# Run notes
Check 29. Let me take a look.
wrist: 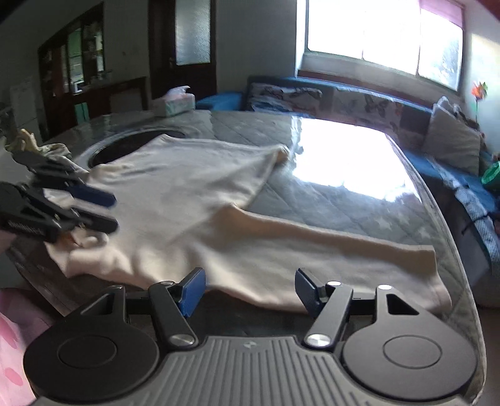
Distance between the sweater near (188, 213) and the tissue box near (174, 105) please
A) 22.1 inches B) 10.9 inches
A
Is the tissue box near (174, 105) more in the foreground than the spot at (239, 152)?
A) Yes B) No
B
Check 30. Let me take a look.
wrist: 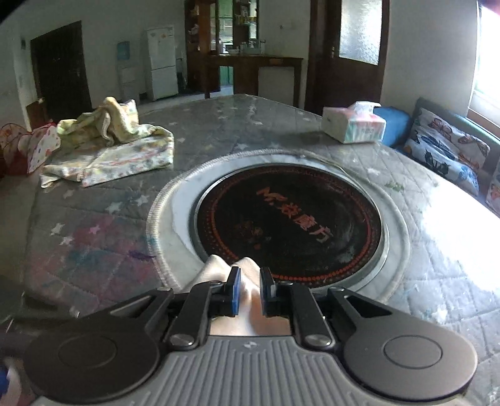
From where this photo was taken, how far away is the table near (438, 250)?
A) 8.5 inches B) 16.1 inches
A
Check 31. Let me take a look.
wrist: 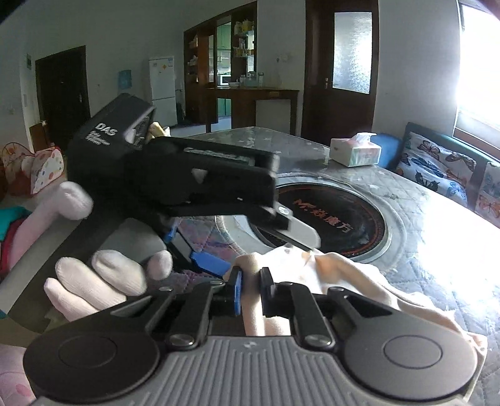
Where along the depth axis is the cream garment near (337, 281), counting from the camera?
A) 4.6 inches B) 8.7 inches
B
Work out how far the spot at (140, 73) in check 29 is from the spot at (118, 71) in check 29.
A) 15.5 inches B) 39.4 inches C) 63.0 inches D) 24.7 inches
A
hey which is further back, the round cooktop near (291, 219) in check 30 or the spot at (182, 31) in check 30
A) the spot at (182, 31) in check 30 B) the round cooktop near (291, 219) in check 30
A
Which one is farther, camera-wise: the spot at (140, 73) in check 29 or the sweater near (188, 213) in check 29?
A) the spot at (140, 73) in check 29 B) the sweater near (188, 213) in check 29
A
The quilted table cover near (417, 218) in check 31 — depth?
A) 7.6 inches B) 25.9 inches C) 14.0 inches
C
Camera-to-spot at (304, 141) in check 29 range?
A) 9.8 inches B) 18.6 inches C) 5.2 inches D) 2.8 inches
B
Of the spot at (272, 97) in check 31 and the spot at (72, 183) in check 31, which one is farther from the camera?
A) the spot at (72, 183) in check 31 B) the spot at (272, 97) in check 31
B
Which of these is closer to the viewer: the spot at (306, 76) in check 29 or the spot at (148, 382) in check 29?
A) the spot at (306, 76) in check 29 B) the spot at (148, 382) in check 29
B
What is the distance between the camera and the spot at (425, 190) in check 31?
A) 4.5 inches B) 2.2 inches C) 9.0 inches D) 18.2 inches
D
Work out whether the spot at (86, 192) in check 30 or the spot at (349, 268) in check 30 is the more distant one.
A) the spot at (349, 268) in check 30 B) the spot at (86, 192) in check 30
B
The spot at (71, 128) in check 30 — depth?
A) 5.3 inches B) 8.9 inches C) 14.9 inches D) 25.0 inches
C
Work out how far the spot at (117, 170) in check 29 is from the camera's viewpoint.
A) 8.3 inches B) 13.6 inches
B
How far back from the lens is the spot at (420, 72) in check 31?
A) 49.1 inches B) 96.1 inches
A
